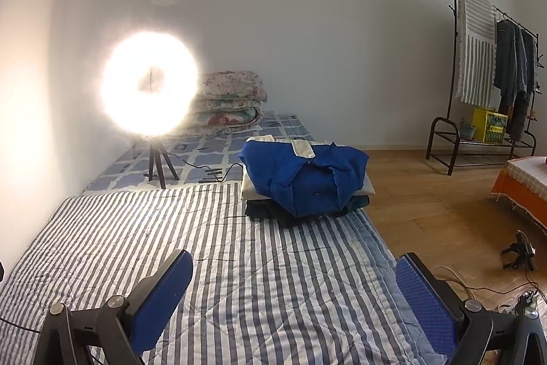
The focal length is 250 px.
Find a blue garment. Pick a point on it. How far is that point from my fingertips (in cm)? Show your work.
Where the fingertips would meet: at (290, 243), depth: about 12.9 cm
Blue garment: at (318, 185), depth: about 55.1 cm
Ahead = object depth - fingertip depth = 55.1 - 12.9 = 42.2 cm
Right of the fingertips: about 6.6 cm
Down from the fingertips: about -1.4 cm
Total distance = sqrt(ahead^2 + right^2 + down^2) = sqrt(42.2^2 + 6.6^2 + (-1.4)^2) = 42.7 cm
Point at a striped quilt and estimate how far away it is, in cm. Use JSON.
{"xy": [274, 302], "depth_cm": 37.3}
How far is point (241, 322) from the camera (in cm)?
33.7
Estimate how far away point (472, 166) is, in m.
1.70
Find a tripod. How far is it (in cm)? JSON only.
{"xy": [156, 148], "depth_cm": 70.0}
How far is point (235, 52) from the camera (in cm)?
148.5
